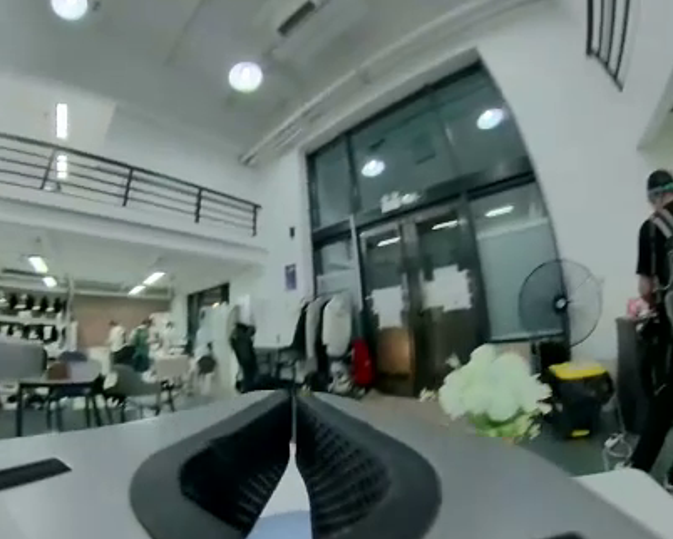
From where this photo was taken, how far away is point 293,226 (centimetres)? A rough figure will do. 493 centimetres
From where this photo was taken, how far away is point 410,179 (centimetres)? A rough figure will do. 398 centimetres
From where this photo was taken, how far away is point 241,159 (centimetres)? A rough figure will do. 551 centimetres
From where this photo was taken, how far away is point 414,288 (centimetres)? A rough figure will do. 371 centimetres
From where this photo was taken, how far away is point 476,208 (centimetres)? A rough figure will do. 331 centimetres
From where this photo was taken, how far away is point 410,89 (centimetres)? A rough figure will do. 388 centimetres
